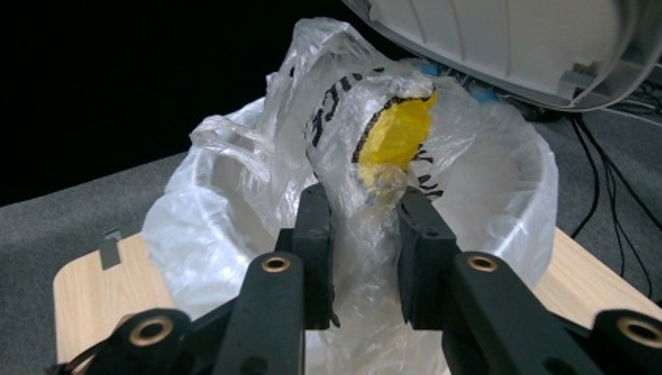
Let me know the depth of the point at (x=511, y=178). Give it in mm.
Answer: 225 millimetres
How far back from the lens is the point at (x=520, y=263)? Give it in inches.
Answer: 6.9 inches
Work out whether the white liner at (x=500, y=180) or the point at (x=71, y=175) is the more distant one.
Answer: the point at (x=71, y=175)
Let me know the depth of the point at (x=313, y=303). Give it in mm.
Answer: 79 millimetres
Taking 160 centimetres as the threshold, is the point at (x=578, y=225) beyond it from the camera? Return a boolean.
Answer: false
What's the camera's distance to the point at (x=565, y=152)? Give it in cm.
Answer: 147.3 centimetres
